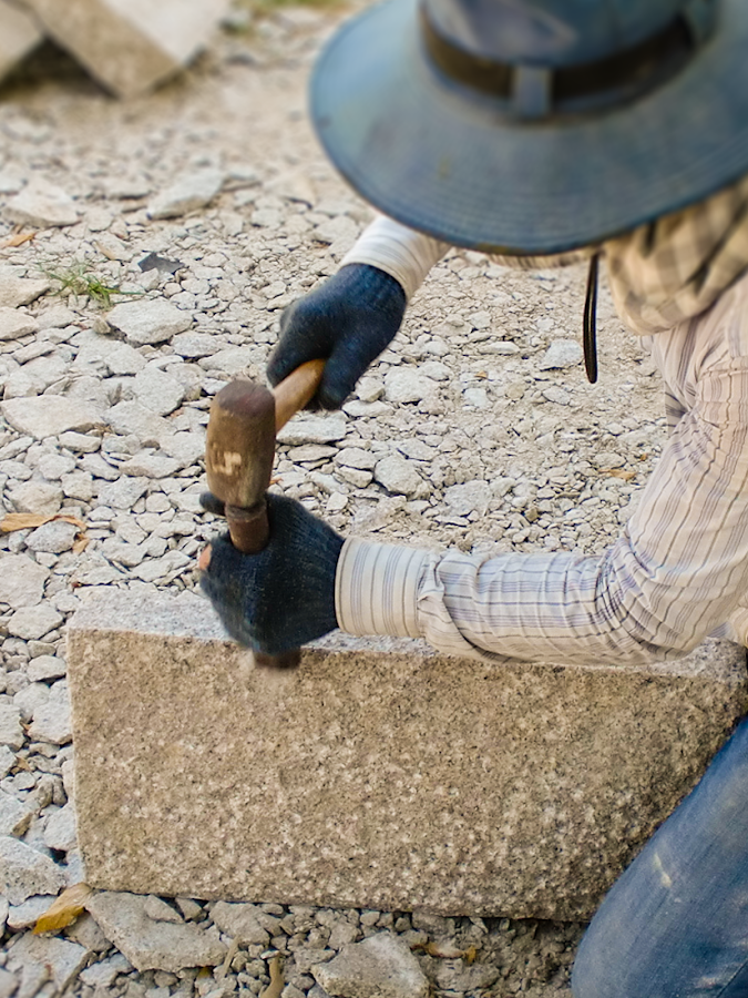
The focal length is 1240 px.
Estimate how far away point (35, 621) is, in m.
2.22
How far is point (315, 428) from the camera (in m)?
2.43
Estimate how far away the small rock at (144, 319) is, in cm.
226.6
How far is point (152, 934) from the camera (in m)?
1.89
